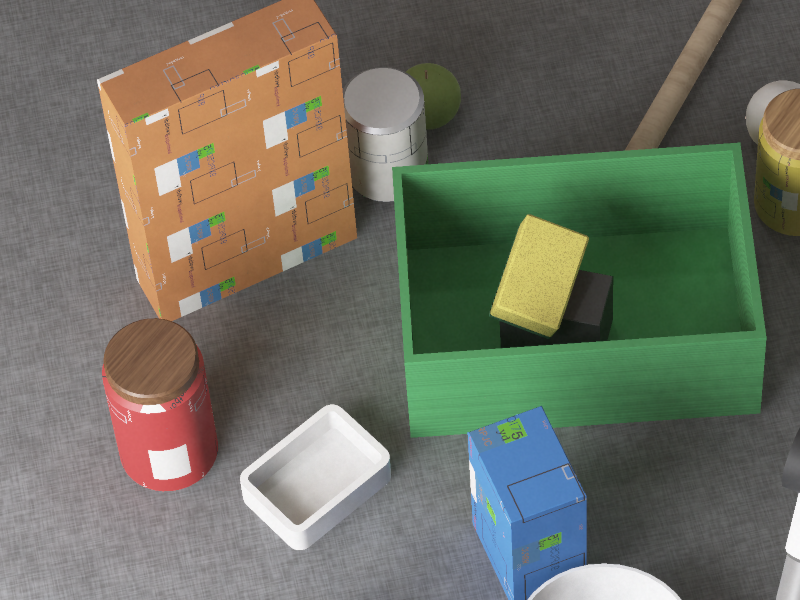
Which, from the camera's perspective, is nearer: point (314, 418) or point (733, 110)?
point (314, 418)

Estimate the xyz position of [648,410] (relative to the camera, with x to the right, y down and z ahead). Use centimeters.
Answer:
(21.2, 9.4, 289.3)

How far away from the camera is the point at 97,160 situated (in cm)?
308.7

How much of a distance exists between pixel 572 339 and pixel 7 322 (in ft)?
1.647

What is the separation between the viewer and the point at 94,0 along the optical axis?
3190mm

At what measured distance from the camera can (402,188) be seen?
293.2 cm

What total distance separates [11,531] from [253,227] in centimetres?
33.4

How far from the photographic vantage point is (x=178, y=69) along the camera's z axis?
276.8cm

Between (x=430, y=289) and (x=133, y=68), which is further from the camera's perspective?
(x=430, y=289)

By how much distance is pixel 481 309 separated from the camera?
9.762 feet

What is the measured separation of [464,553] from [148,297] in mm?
380

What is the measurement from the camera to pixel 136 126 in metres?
2.746

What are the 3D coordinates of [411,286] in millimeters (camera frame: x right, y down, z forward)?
(10, -12, 2992)

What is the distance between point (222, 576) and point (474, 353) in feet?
0.930

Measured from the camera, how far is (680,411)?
9.507 feet

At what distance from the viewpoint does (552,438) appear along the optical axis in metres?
2.728
